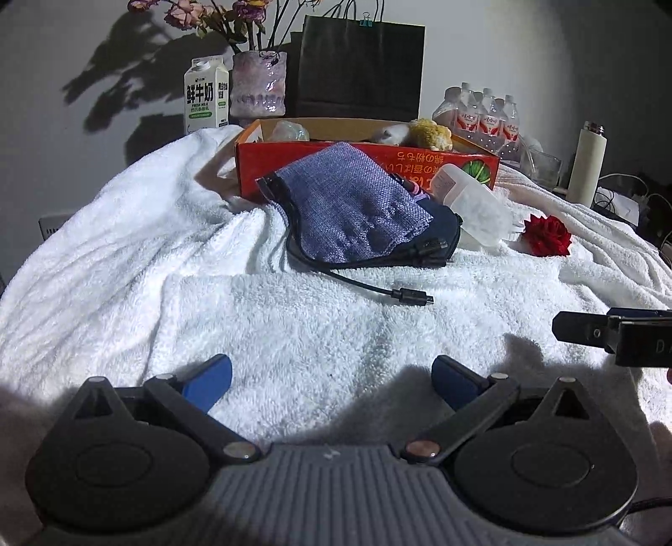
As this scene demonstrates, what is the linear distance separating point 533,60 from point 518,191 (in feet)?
1.770

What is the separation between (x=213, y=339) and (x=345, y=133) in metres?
0.464

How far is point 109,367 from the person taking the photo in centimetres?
13.2

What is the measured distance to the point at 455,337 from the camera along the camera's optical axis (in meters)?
0.176

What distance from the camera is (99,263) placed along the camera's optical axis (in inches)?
8.63

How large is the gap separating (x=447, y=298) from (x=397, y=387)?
0.087m

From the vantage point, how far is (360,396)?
0.473 feet

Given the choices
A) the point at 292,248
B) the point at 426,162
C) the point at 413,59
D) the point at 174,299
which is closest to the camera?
the point at 174,299

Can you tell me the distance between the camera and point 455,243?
0.744ft

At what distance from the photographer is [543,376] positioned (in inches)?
5.85

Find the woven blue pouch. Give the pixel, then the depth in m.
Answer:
(353, 206), 0.237 m

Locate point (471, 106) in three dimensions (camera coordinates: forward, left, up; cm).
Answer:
(64.1, -34.6, 43.3)

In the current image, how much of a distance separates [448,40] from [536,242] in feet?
2.039

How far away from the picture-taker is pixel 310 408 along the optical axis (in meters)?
0.139

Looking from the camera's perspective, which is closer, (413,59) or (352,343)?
(352,343)

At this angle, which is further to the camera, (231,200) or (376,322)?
(231,200)

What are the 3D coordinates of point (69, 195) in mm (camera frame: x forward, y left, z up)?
(748, 885, 286)

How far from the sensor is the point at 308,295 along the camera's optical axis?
0.649ft
